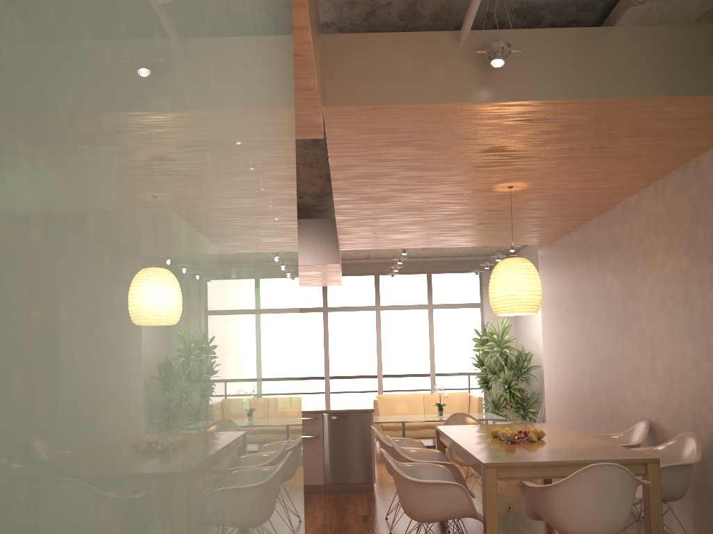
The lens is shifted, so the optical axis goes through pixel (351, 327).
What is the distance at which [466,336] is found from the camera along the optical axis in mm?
11901

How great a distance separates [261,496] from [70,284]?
0.54m

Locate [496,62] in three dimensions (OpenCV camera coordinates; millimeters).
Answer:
(738, -1351, 3143)

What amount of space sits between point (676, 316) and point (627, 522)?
1.99m

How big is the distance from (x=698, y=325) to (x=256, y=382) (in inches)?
175

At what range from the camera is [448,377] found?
38.9 ft

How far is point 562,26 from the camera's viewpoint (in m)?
3.69

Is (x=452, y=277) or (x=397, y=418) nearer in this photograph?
(x=397, y=418)

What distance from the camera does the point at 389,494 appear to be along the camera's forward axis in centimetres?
652

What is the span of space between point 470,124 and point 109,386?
3.62 meters

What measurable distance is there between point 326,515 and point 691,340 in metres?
3.41

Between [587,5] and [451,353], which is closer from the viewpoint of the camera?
[587,5]

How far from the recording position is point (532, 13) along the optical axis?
3.54m

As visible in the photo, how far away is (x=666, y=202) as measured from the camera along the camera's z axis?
476 centimetres

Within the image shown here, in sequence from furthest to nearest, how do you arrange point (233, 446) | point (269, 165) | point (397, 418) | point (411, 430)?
point (411, 430)
point (397, 418)
point (269, 165)
point (233, 446)

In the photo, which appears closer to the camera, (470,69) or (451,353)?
(470,69)

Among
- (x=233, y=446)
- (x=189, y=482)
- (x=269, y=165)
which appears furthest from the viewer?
(x=269, y=165)

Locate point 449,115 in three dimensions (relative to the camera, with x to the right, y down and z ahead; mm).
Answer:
(550, -1190, 3465)

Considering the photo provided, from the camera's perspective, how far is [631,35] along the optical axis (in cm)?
332

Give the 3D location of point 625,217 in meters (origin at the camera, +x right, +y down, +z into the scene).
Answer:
(2.43, -0.97, 5.47)

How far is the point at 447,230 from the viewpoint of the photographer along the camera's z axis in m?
6.56

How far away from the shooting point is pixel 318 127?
3.13 meters

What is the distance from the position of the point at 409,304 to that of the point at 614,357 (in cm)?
633
